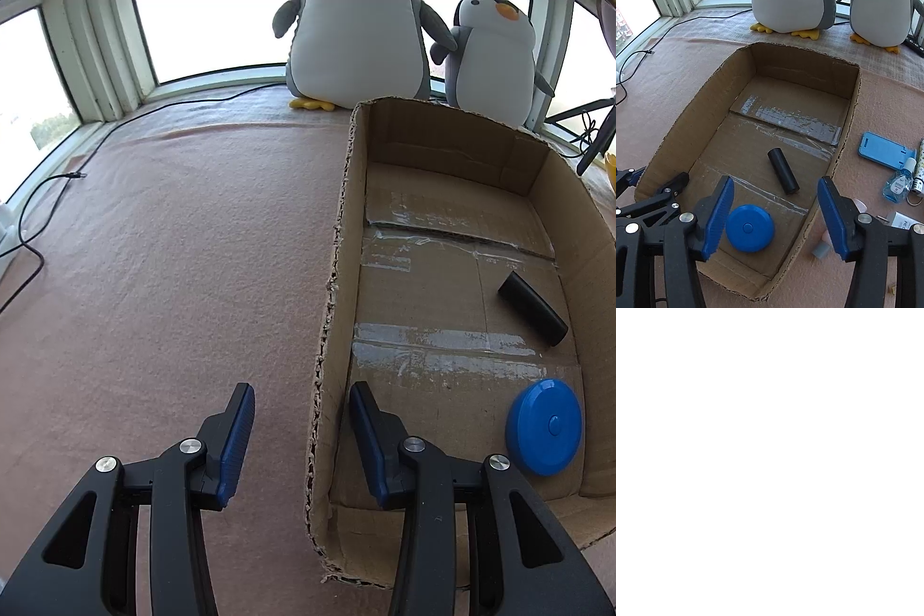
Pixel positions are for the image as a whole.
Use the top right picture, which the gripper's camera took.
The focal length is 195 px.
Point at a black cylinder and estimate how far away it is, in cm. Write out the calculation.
Location: (783, 171)
Endpoints: (772, 149), (794, 193)
Size in pixels = √((794 − 772)² + (193 − 149)²) = 49 px
True size ≈ 5.5 cm
Distance from the camera = focal length × true size / size in pixels = 195 × 5.5 / 49 = 21.9 cm
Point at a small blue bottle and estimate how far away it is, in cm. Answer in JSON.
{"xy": [899, 185], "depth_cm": 17.5}
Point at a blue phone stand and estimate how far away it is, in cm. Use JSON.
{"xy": [885, 148], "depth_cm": 21.3}
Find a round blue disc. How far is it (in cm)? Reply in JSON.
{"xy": [750, 228], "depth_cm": 17.1}
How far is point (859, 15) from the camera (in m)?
0.285
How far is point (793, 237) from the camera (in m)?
0.177
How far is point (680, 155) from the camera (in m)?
0.213
